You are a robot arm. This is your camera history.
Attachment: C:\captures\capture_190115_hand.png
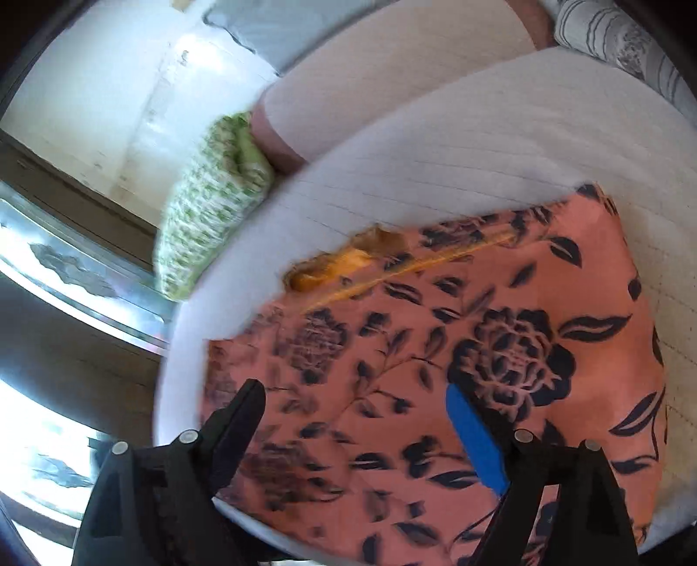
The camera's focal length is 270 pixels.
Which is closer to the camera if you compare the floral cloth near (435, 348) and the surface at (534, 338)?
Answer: the surface at (534, 338)
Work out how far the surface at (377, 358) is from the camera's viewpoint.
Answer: 199 mm
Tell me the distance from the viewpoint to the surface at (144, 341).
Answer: 921 mm
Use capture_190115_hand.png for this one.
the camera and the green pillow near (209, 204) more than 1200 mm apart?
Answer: nope
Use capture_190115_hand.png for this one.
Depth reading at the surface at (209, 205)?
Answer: 559 mm
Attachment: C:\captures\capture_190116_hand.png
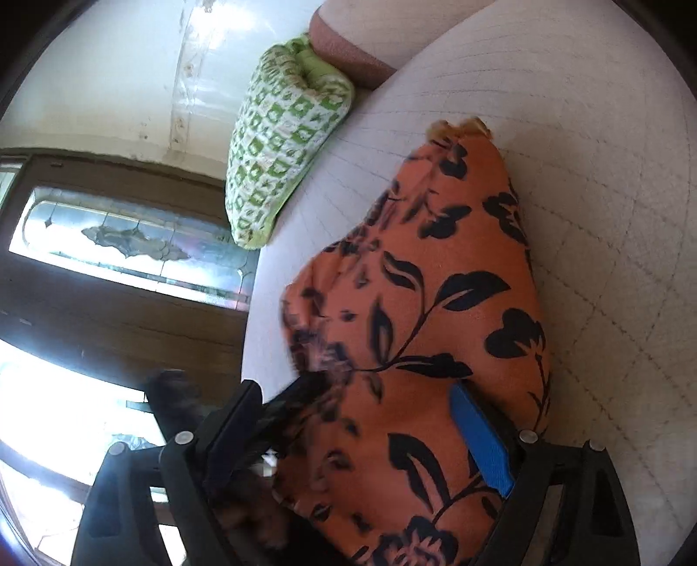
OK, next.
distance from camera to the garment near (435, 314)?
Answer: 126 mm
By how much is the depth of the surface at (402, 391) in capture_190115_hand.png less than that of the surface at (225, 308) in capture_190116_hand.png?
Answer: 847 mm
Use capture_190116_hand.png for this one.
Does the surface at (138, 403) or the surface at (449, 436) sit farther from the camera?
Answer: the surface at (138, 403)
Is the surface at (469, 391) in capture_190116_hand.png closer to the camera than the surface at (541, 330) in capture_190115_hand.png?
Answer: yep
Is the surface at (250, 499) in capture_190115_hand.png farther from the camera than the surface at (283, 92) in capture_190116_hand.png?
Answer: nope
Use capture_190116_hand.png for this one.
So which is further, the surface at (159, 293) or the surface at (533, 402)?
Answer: the surface at (159, 293)
